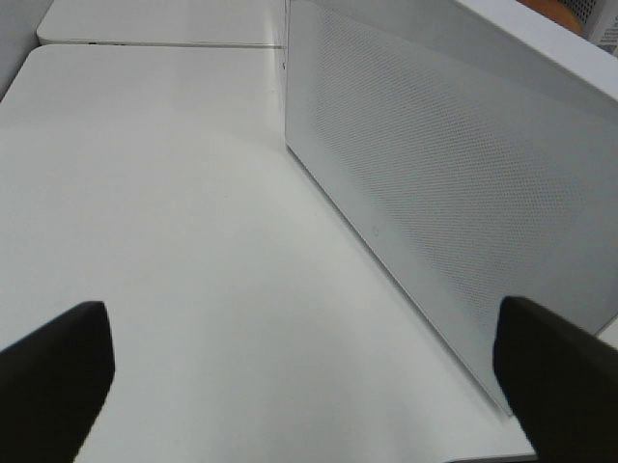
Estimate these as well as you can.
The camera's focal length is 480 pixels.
**Question:** So how far away from us is the point at x=18, y=375 in this picture?
**Answer:** around 8 cm

**Question:** So how far away from us is the point at x=64, y=200 in this picture?
**Answer:** around 48 cm

**Question:** So how far away from us is the point at x=320, y=122 in this picture?
**Answer:** around 46 cm

**Question:** So how far away from us is the point at x=229, y=301 in this picture?
**Answer:** around 41 cm

